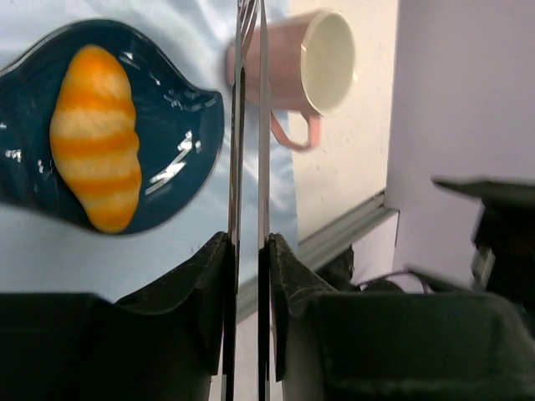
(1) Were this image turned on its side counterclockwise, would the croissant be shown below or above the pink mug?
Solution: Below
(2) An arrow drawn on the photo from the pink mug to the croissant points which way horizontally, right or left?
Solution: Left
